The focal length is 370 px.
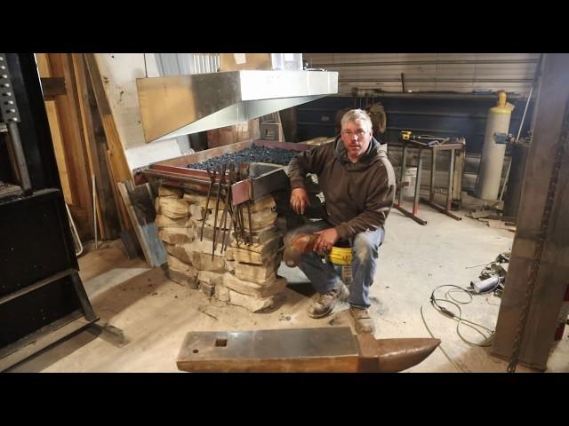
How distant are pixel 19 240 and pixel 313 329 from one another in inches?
81.1

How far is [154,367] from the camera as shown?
2.46 m

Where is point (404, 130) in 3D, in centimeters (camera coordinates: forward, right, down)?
(568, 183, -127)

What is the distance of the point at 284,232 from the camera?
3189 mm

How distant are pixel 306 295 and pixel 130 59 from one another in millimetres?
2755

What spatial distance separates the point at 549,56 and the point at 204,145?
357cm

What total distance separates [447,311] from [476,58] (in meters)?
3.74

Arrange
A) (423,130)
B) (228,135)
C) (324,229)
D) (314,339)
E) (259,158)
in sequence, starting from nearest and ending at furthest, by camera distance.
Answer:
1. (314,339)
2. (324,229)
3. (259,158)
4. (228,135)
5. (423,130)

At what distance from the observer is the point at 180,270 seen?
3.46 m

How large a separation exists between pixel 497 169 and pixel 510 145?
429mm

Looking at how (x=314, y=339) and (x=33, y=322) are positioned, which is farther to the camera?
(x=33, y=322)

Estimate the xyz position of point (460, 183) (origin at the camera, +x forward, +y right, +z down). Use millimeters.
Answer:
(5270, 2495, -423)

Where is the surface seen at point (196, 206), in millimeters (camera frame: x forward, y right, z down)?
(3162, -754, -57)

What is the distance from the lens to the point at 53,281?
109 inches

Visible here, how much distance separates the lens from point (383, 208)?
2.69m

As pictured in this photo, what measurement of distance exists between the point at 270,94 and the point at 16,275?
2.16 metres

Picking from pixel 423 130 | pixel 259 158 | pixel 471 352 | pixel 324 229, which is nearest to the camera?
pixel 471 352

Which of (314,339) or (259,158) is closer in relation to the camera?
(314,339)

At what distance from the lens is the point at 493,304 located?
10.0ft

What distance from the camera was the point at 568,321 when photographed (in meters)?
2.75

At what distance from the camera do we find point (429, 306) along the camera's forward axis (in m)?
3.05

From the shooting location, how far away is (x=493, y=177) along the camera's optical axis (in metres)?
5.01

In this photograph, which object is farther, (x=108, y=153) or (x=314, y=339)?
(x=108, y=153)
